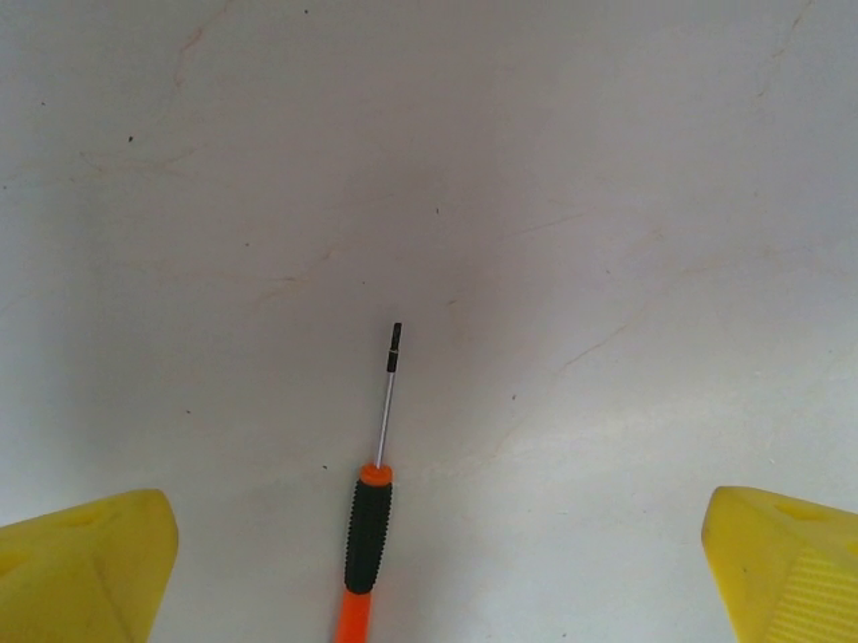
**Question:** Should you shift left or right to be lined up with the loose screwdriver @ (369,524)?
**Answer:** Left, as far as I can tell.

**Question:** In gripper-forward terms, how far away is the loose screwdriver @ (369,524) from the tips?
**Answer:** 0.060 m.

